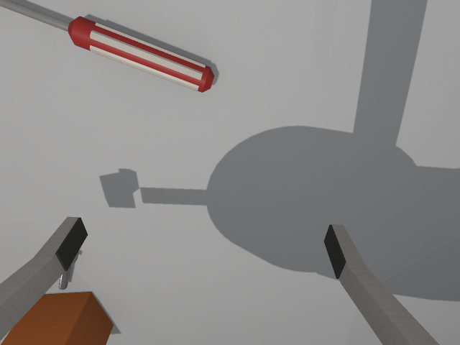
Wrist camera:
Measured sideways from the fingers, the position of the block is 11.4 centimeters to the left.
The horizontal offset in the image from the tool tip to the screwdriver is 3.1 centimeters to the left.
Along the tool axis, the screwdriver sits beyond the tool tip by 3.3 centimeters.
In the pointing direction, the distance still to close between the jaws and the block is 1.3 centimeters.
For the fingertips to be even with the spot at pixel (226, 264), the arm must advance 3.8 centimeters.
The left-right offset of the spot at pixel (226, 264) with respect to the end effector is 0.8 centimeters to the right.
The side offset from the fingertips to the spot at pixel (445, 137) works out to 12.1 centimeters to the right.
